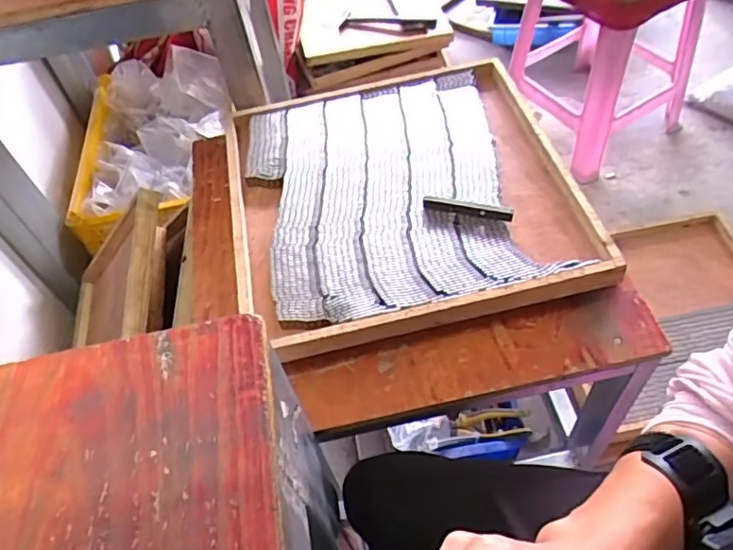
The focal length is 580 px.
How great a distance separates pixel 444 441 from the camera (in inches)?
38.75

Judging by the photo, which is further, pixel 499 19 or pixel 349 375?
pixel 499 19

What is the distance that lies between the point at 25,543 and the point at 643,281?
104.2cm

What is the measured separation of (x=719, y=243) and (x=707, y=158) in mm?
381

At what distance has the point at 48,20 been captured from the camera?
0.723 metres

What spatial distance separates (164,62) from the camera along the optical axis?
56.37 inches

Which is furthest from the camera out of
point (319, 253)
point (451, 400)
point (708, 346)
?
point (708, 346)

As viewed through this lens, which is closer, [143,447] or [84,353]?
[143,447]

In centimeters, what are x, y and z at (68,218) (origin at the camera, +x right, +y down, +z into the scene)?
(-56.2, -10.6, 109.3)

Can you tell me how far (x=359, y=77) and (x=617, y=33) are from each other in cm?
66.7

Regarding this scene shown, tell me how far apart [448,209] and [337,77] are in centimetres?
102.5

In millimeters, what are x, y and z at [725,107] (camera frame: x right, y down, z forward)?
(886, -414, 1430)

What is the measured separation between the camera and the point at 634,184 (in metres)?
1.393

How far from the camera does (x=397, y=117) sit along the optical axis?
820 mm

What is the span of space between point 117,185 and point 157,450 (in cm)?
92.2

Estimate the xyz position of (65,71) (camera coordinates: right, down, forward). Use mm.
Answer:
(-688, -465, 1325)

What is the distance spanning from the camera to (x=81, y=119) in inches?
56.02

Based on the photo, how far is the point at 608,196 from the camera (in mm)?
1380

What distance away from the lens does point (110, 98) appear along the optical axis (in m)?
1.328

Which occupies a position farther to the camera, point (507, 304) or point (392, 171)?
point (392, 171)

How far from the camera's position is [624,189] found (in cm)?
139.0

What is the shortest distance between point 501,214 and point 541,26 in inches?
43.24

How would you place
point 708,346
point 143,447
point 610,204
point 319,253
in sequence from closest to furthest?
point 143,447
point 319,253
point 708,346
point 610,204
